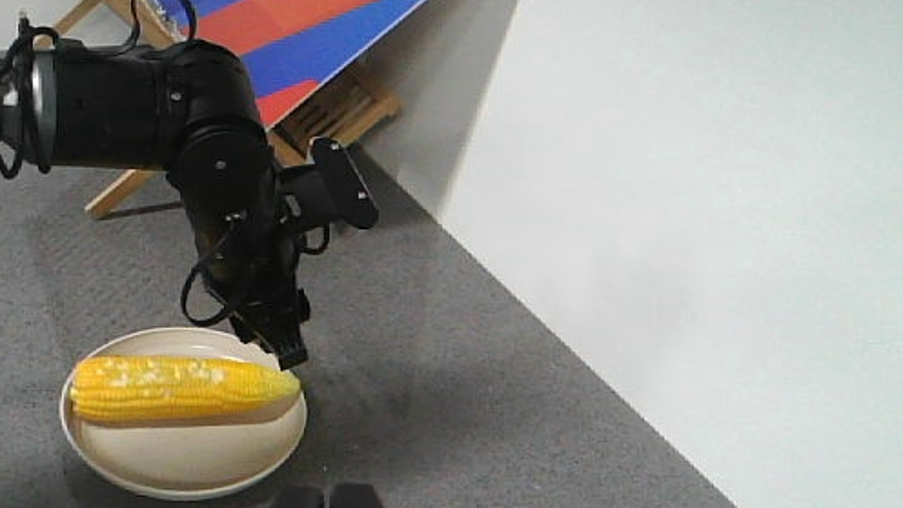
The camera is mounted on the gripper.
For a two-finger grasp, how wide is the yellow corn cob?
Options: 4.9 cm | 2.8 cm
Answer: 4.9 cm
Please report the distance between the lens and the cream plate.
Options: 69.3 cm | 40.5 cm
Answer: 69.3 cm
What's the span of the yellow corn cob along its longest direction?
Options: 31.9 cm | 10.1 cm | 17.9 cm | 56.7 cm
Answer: 17.9 cm
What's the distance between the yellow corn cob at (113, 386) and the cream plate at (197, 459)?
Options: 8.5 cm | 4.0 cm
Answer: 8.5 cm
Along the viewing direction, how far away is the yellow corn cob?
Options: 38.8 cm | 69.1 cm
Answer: 69.1 cm
